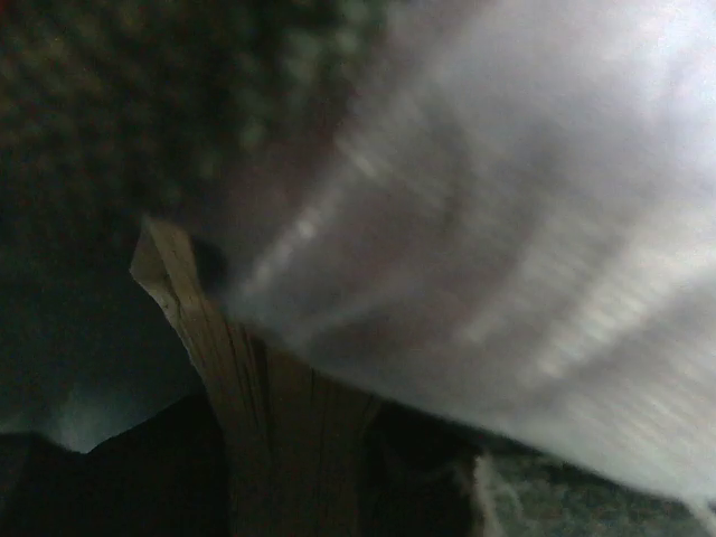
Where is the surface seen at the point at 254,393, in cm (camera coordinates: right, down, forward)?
(-1.8, 2.2, 8.3)

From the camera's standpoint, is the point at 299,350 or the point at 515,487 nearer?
the point at 515,487

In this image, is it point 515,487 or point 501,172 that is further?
point 501,172

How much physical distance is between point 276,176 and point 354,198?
1.4 cm

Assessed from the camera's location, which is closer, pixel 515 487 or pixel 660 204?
pixel 515 487

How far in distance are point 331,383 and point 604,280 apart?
50 mm

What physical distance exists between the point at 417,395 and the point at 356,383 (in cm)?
1.1

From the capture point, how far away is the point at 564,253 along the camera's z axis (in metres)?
0.082

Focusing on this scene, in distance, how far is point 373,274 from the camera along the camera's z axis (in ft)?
0.274

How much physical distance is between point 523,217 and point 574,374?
2.7 centimetres

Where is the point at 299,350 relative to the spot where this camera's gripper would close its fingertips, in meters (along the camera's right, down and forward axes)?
(0.005, -0.012, -0.065)

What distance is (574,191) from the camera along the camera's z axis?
0.271 ft

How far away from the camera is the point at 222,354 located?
0.083 meters

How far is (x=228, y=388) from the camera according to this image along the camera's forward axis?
8.3 cm

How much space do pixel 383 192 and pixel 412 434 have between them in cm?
4.1

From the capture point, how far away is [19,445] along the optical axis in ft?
0.105

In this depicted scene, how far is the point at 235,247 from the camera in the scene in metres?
0.084

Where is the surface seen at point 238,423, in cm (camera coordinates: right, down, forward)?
(-2.1, 2.8, 8.4)

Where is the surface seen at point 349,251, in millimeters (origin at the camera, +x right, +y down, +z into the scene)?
(-2, -3, 84)

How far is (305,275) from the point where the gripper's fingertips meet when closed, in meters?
0.069

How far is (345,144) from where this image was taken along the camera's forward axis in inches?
3.34

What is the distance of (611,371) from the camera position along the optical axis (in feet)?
0.269

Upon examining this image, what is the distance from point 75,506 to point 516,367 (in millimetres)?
65
